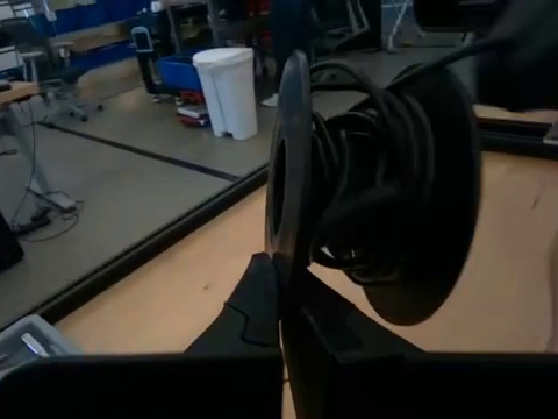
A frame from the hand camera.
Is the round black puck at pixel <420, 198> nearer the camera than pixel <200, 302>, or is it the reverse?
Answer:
round black puck at pixel <420, 198>
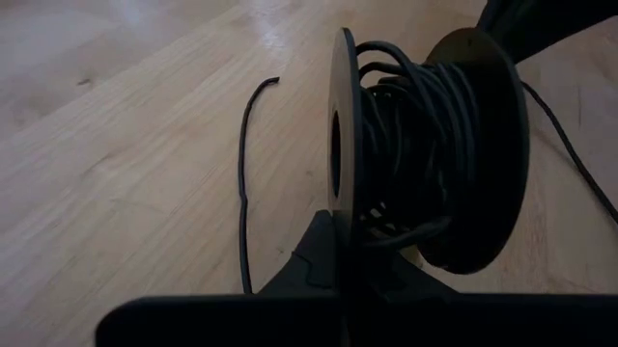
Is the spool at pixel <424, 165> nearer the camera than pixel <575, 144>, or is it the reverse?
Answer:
spool at pixel <424, 165>
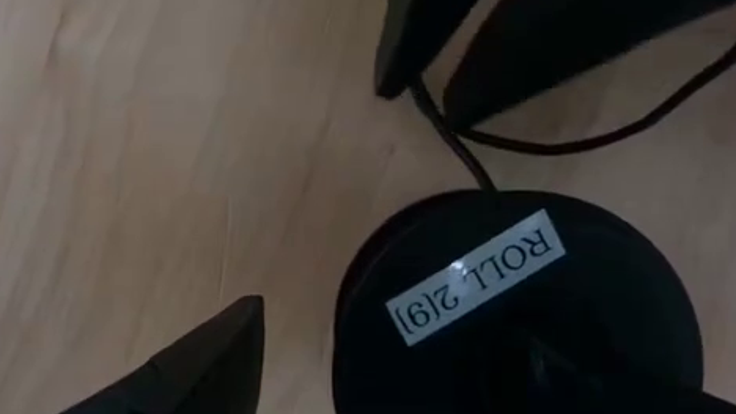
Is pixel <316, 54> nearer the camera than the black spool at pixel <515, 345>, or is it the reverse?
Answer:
black spool at pixel <515, 345>
